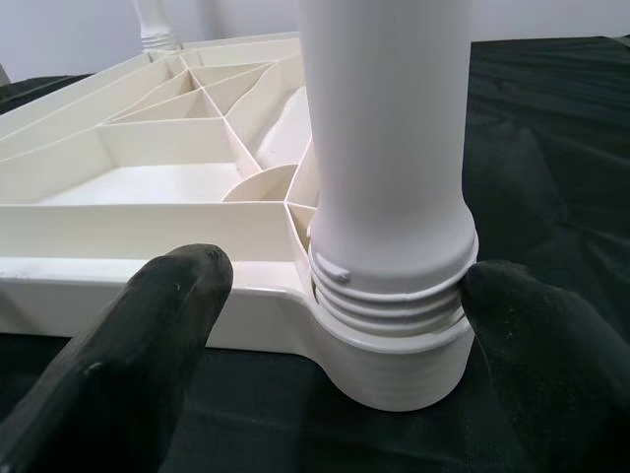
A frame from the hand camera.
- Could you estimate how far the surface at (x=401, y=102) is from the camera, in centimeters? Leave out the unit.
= 7.7
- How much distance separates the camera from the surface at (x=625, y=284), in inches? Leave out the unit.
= 5.7
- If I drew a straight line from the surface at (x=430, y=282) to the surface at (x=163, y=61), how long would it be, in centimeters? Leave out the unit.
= 44.8
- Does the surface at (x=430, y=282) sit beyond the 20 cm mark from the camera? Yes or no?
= no
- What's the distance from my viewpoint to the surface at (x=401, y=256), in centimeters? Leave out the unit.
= 9.4
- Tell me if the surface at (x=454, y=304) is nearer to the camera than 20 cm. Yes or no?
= yes
